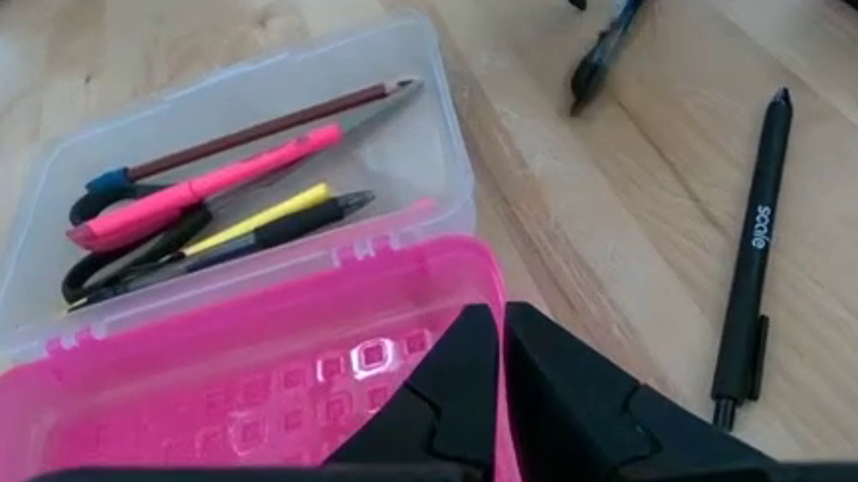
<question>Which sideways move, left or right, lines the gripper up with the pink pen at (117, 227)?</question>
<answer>Left</answer>
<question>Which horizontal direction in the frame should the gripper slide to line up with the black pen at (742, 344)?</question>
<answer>Right</answer>
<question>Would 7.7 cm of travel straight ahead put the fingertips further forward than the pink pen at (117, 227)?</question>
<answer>No</answer>
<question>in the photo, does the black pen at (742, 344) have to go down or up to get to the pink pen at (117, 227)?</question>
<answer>Up</answer>
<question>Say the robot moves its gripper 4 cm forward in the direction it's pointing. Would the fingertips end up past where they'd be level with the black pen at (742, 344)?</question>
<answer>No</answer>
